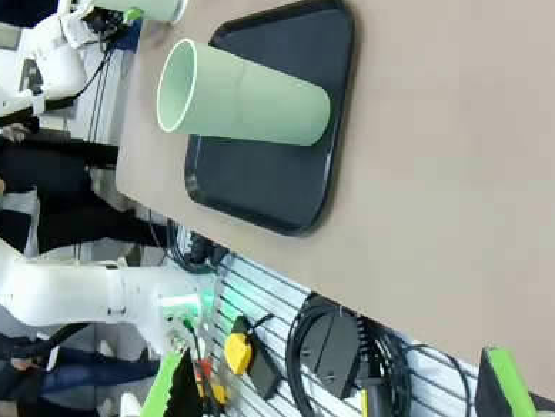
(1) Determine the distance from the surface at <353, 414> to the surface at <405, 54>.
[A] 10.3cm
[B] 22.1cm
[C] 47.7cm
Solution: C
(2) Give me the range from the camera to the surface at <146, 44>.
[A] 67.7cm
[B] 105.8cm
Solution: B
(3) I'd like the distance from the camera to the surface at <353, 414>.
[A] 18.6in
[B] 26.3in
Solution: B
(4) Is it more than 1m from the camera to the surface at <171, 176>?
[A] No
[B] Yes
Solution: A
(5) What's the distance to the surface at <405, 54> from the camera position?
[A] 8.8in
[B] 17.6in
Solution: B
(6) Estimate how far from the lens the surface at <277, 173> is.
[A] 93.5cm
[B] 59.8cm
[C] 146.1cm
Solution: B
